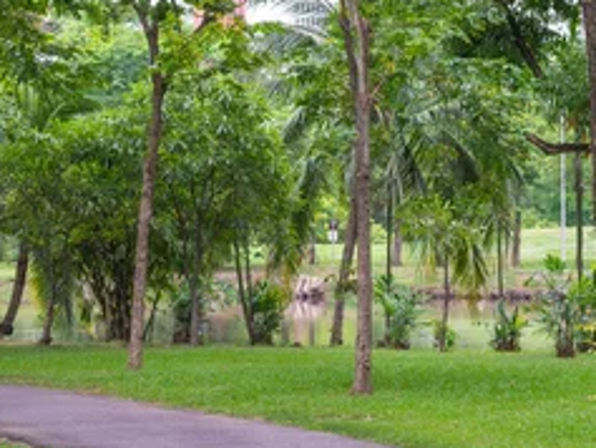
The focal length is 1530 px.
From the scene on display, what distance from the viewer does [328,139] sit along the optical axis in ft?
104

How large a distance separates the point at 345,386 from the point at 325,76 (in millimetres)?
6320

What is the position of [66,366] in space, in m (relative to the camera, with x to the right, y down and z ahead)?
(-3.53, 2.17, 23.40)

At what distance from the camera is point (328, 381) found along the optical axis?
20.7m

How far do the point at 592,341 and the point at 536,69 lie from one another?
5.23 meters

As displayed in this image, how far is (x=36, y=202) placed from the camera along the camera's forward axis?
29.6 m

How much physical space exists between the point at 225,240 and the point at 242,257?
153 inches

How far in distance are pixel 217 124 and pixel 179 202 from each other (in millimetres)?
2329

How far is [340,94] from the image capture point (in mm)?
27135

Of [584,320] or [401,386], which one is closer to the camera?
[401,386]

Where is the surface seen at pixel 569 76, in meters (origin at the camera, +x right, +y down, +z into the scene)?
(4.41, -2.39, 24.81)

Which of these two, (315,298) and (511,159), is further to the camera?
(315,298)

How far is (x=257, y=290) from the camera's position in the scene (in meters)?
32.7

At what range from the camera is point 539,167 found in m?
68.5

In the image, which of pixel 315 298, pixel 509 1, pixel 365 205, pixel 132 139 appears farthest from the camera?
pixel 315 298

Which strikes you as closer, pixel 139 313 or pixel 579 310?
pixel 139 313

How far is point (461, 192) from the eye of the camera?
1319 inches

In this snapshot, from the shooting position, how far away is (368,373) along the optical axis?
18.9 m

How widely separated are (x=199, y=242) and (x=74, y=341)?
206 inches

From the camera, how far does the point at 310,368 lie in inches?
882

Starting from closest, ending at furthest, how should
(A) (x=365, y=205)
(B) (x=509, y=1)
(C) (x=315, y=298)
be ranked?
1. (A) (x=365, y=205)
2. (B) (x=509, y=1)
3. (C) (x=315, y=298)

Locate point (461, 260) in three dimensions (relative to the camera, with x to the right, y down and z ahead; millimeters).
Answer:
(3650, 813, 34160)

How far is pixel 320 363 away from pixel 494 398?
5.33 m
